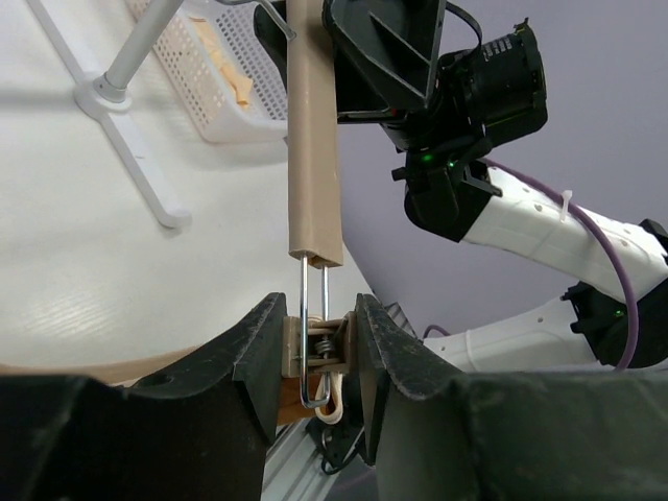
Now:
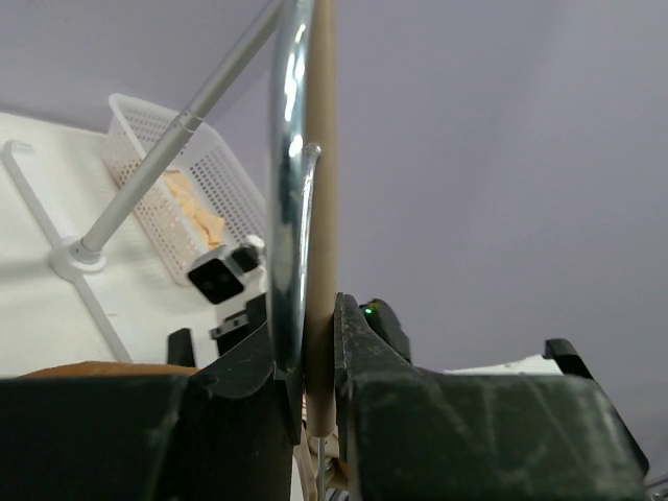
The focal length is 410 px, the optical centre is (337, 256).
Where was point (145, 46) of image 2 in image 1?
out of view
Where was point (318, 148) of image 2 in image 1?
moved
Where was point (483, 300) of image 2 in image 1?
hidden
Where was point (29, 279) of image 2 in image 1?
[55, 111]
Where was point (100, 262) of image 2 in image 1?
[125, 102]
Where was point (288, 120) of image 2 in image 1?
moved
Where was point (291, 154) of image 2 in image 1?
moved
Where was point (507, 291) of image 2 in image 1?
[547, 176]
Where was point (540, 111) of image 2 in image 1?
out of view
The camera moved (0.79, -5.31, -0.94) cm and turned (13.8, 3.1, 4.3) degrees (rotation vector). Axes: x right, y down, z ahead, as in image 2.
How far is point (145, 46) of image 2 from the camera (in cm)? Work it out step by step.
Match in image 1: out of view, so can't triangulate
Depth ≈ 63.2 cm
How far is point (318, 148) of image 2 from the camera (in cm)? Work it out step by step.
Match in image 1: it moved, so can't triangulate
Depth ≈ 11.4 cm
